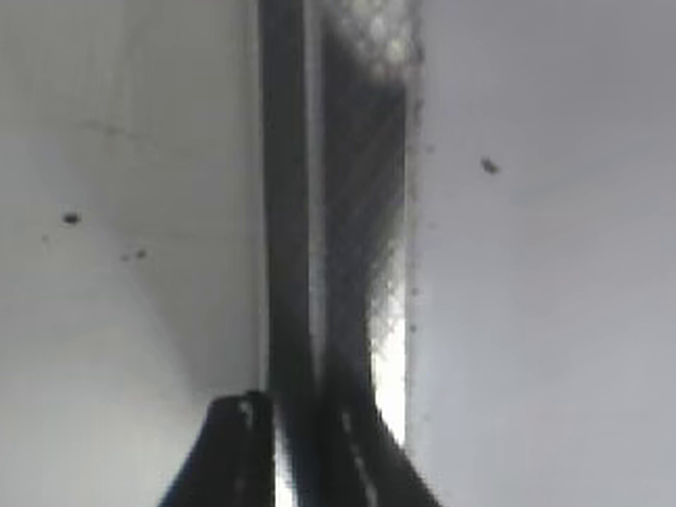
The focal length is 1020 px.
How far into the scene is the spot at pixel (528, 476), counting from the camera?
13.6 centimetres
Camera distance of the spot at pixel (207, 336)?
12.6 centimetres
The spot at pixel (570, 84) is less than 6 centimetres from camera, true?
Nope
How distant is the spot at pixel (583, 339) from the spot at pixel (259, 297)?
4.0 centimetres
How far does the camera sit from the spot at pixel (259, 297)?
12.4 centimetres
Given 6.3 centimetres, is the spot at pixel (499, 353) nearer the camera than that?
Nope
does the spot at pixel (583, 339) exceed 6 centimetres in distance from the camera
Yep
